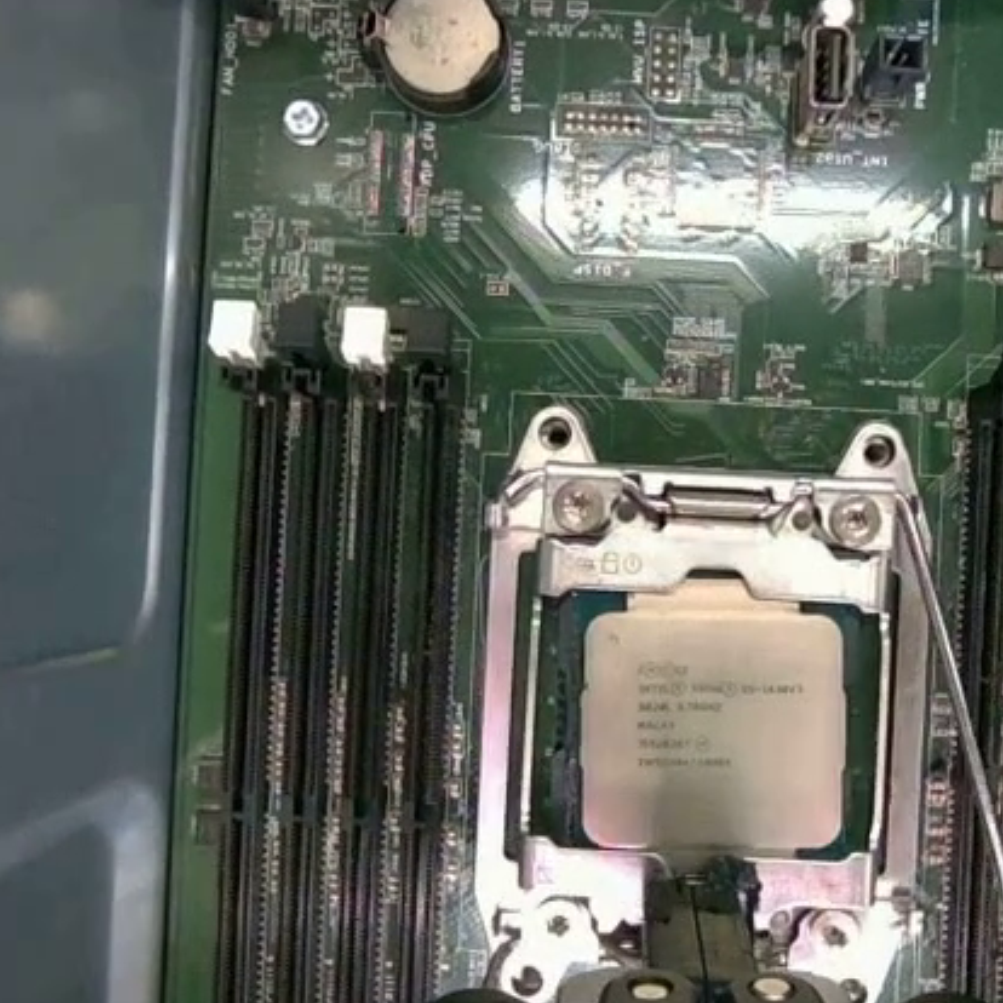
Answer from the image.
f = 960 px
| the cpu grasp width | 0.043 m. |
| the thin lever at (970, 754) distance from the cpu at (711, 723) | 0.047 m. |
| distance camera to the cpu | 0.159 m. |
| depth reading for the thin lever | 0.166 m. |
